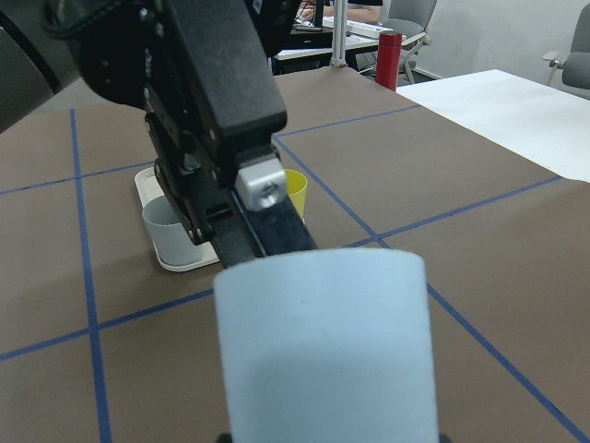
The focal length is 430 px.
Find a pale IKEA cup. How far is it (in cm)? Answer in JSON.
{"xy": [326, 343], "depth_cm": 11.5}
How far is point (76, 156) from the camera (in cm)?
87.7
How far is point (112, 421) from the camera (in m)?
0.411
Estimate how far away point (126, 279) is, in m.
0.575
